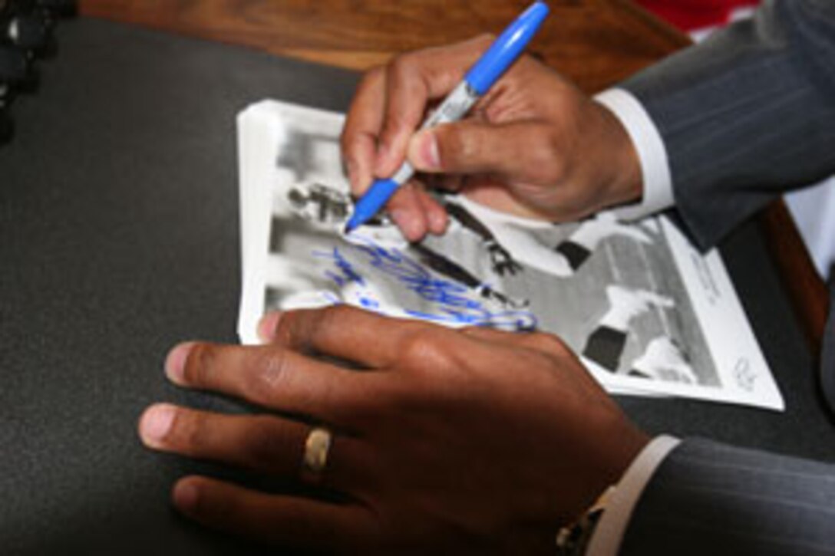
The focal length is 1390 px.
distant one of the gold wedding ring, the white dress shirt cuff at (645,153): the white dress shirt cuff
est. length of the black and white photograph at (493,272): 25 cm
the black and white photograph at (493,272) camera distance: 64 cm
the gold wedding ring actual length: 2 cm
